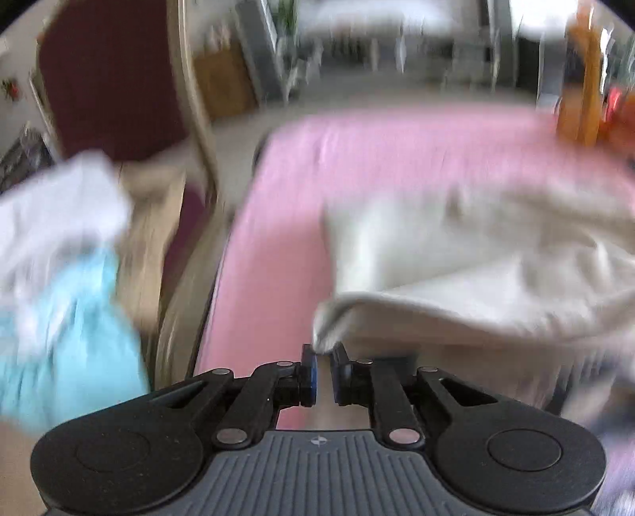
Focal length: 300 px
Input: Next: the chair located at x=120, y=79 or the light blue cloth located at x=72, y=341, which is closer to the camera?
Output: The light blue cloth is in front.
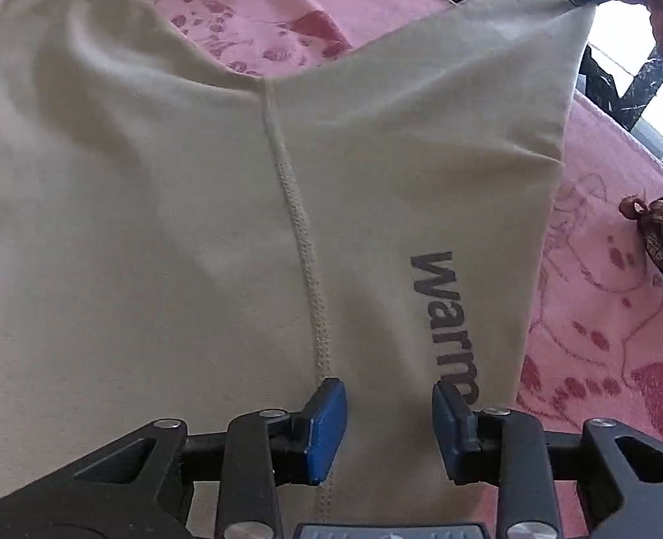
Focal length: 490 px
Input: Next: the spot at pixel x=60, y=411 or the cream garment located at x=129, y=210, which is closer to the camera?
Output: The spot at pixel x=60, y=411 is in front.
